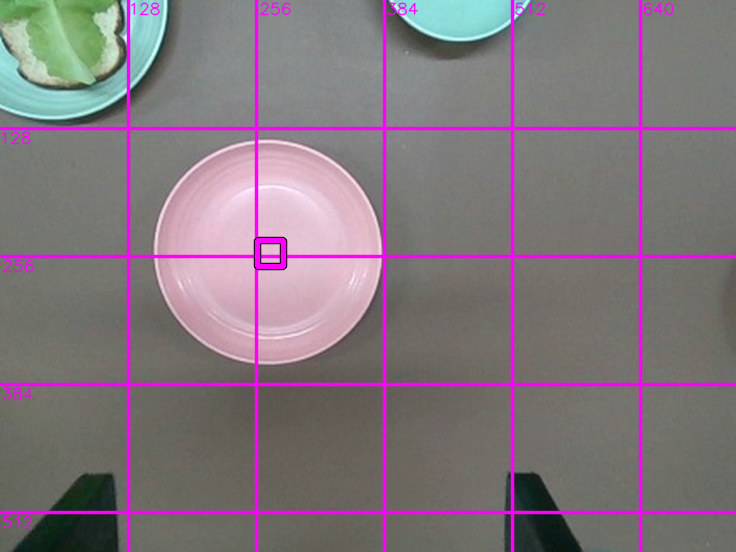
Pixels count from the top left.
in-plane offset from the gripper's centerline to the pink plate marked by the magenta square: 0.07 meters to the left and 0.01 meters up
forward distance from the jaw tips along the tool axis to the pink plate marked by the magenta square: 0.44 meters
